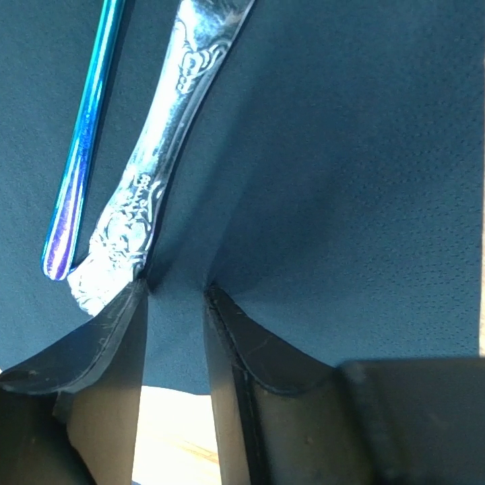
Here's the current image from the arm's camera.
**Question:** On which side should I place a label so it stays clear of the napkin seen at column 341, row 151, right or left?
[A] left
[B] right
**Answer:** A

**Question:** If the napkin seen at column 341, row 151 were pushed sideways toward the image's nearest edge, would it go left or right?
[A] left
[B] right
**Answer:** B

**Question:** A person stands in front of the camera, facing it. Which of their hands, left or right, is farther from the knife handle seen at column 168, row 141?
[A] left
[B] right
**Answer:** A

